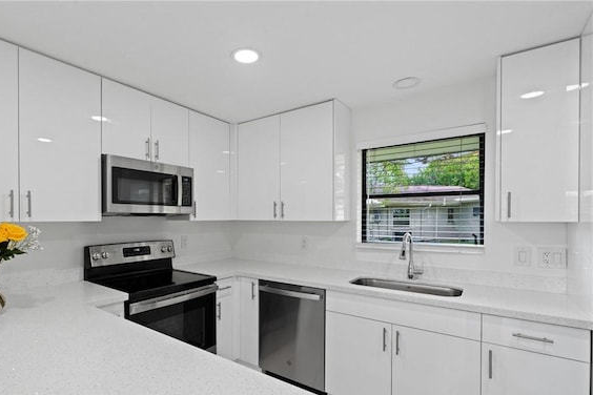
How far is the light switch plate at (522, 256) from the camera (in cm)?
202.5
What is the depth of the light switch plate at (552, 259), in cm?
193.2
